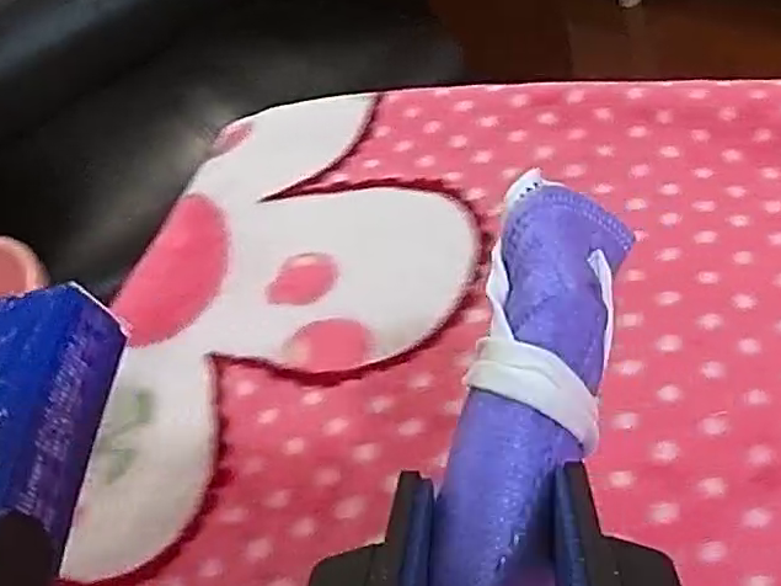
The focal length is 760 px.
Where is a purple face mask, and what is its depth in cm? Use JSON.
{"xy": [557, 257], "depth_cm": 13.6}
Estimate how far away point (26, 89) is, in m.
0.88
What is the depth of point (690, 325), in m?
0.25
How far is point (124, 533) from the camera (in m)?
0.24
